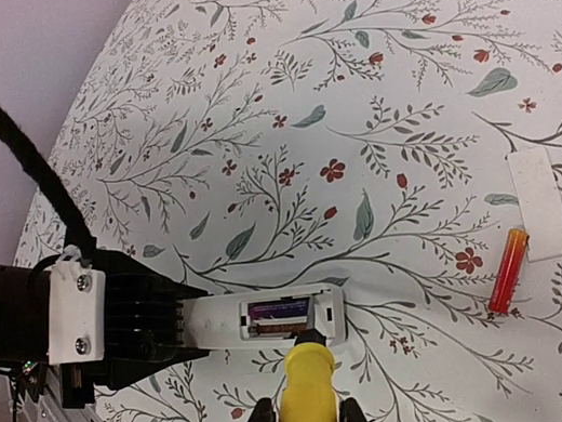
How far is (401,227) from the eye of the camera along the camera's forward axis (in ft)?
0.665

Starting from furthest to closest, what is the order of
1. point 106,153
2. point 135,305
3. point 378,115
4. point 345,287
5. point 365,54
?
1. point 106,153
2. point 365,54
3. point 378,115
4. point 345,287
5. point 135,305

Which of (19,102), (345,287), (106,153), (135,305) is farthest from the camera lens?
(19,102)

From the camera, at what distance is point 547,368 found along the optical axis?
0.445ft

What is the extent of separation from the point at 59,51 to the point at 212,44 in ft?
1.362

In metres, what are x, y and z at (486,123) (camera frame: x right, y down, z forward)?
(0.121, -0.053, 0.191)

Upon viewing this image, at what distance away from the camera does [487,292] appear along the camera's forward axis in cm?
16.5

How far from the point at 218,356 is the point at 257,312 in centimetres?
6.0

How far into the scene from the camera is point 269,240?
24.9 centimetres

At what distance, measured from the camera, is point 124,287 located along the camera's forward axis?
131mm

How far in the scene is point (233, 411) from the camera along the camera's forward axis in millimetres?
222

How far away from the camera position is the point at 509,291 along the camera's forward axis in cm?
15.3

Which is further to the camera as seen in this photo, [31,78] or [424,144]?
[31,78]

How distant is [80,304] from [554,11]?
32.9cm

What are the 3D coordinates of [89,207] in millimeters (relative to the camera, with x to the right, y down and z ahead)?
(-236, -6, 414)

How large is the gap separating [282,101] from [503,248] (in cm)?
19.6

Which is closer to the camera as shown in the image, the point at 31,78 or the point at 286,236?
the point at 286,236

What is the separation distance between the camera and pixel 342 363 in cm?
19.6

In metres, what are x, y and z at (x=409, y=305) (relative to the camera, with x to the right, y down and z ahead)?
(0.069, 0.051, 0.186)

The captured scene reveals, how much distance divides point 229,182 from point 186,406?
176mm

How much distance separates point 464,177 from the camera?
191 mm

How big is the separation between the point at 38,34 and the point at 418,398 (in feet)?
2.513
